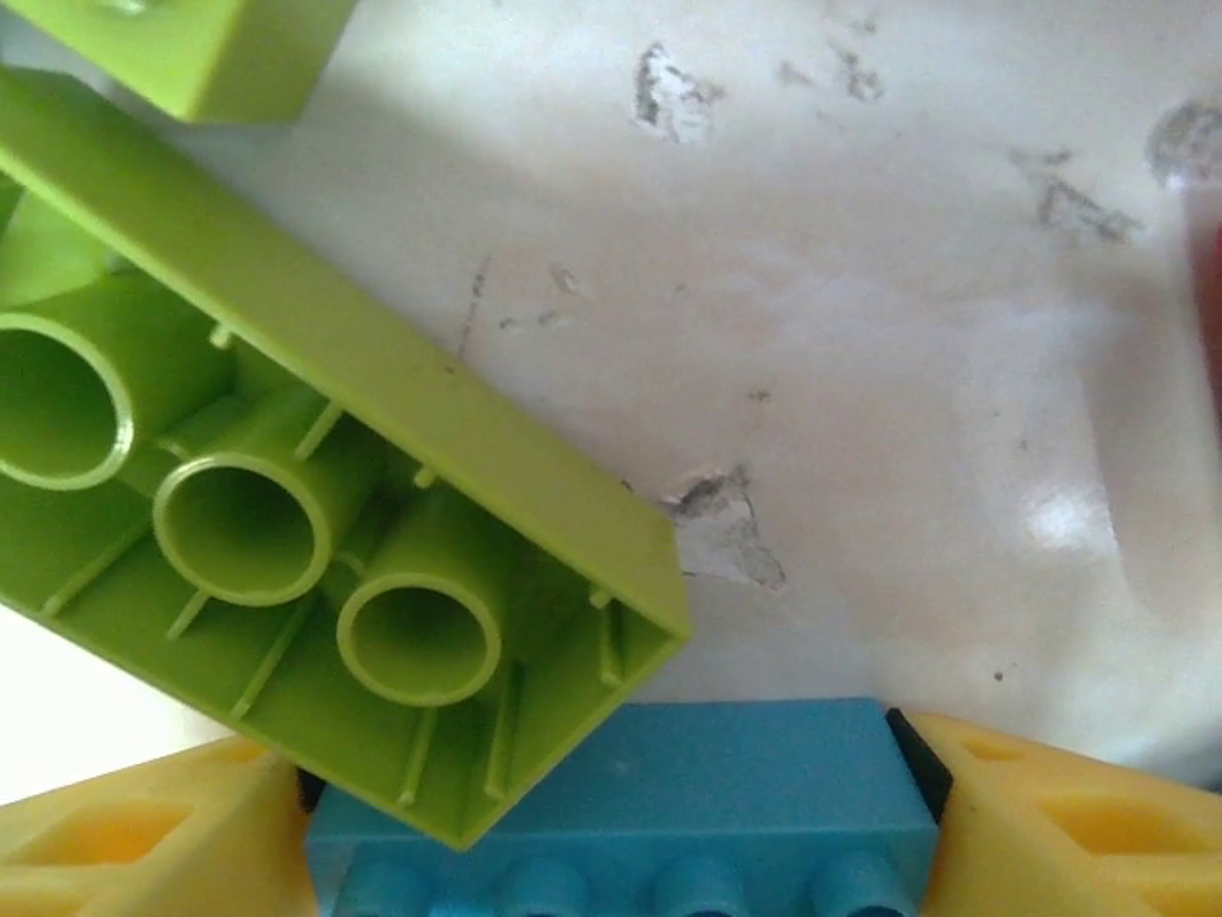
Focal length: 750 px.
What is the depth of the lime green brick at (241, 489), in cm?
6.1
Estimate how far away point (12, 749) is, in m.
0.092
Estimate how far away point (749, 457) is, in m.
0.078
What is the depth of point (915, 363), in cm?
7.4
